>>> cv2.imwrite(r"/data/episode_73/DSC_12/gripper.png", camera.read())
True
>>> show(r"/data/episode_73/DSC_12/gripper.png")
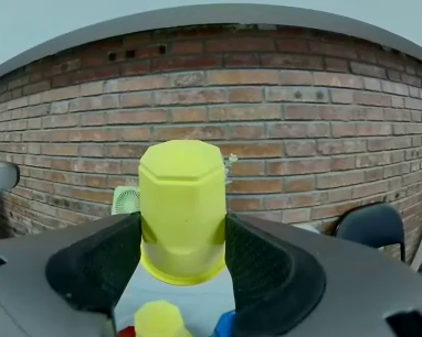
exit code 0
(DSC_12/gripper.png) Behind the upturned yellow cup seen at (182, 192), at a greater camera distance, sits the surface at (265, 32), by 360 mm.
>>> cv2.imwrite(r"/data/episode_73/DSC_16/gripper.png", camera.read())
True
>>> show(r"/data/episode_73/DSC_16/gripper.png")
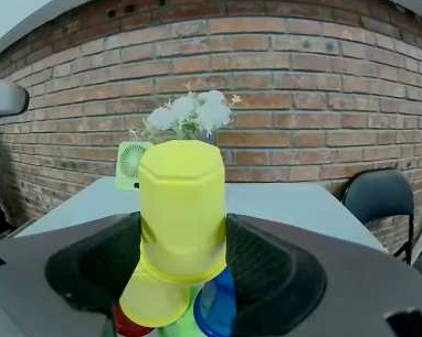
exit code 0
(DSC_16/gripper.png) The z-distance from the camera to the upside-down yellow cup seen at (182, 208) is 86 mm.
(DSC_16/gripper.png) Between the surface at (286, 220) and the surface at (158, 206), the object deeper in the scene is the surface at (286, 220).
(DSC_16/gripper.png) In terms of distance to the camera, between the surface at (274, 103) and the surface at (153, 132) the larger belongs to the surface at (274, 103).
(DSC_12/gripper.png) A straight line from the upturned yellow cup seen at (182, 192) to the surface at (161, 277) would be 64 mm long.
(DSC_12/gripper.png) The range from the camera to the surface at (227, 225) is 100 mm.
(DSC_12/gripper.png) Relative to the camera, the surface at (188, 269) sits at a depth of 99 mm.
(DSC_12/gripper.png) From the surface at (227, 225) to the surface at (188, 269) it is 36 mm.
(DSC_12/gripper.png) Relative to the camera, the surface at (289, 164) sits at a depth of 540 mm.
